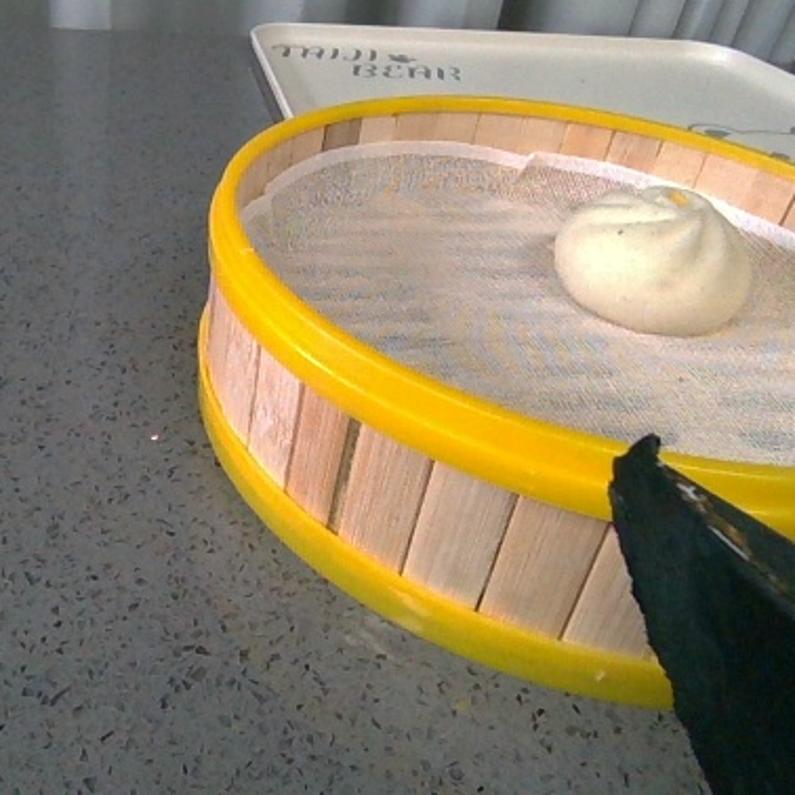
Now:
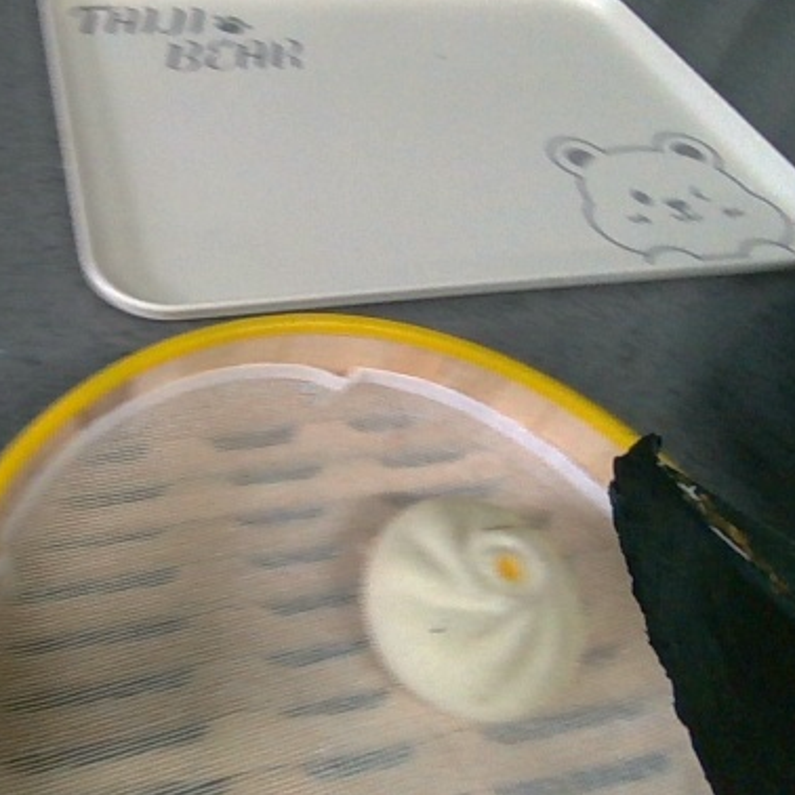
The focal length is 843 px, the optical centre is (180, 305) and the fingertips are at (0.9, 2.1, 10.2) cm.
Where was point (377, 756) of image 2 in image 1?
[578, 340]
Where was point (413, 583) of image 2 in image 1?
[595, 216]
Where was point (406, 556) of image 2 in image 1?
[589, 213]
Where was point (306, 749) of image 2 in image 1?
[518, 332]
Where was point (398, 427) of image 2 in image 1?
[572, 200]
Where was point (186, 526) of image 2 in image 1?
[402, 234]
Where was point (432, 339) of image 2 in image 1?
[594, 117]
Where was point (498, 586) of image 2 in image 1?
[669, 205]
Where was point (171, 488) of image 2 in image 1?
[388, 218]
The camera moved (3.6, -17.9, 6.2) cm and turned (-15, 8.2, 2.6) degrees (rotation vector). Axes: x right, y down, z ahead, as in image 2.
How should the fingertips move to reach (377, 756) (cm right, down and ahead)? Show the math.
In image 1: (578, 340)
Lens distortion: small
With the camera's turn undone = (578, 340) rotated by (15, -8.2, -2.6) degrees = (443, 105)
Disparity in y = 105 - 756 = -651 px
Pixels from centre = 105 - 305 = -200 px
Depth = (focal length · move down - pixels from centre · move ahead) / disparity = (843 · (-17.9) - (-200) · 6.2) / (-651) = (-15089.7 - (-1240)) / (-651) = -13849.7 / (-651) = 21.3 cm
Right of the camera ≈ 5.1 cm
Down from the camera ≈ 11.5 cm
From the fingertips = (right, down, depth) - fingertips = (5.1, 11.5, 21.3) - (0.9, 2.1, 10.2) = (4.2, 9.4, 11.1) cm
Between the fingers? no
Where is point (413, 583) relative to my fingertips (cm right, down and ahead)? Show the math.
In image 1: (595, 216)
Lens distortion: small
With the camera's turn undone = (595, 216) rotated by (15, -8.2, -2.6) degrees = (466, -24)
Disparity in y = -24 - 583 = -607 px
Pixels from centre = -24 - 305 = -329 px
Depth = (focal length · move down - pixels from centre · move ahead) / disparity = (843 · (-17.9) - (-329) · 6.2) / (-607) = (-15089.7 - (-2039.8)) / (-607) = -13049.9 / (-607) = 21.5 cm
Right of the camera = (x - centre x) · depth / focal length = (413 - 180) · 21.5 / 843 = 5.9 cm
Down from the camera = (y - centre y) · depth / focal length = (583 - 305) · 21.5 / 843 = 7.1 cm
From the fingertips = (right, down, depth) - fingertips = (5.9, 7.1, 21.5) - (0.9, 2.1, 10.2) = (5.0, 5.0, 11.3) cm
Between the fingers? no
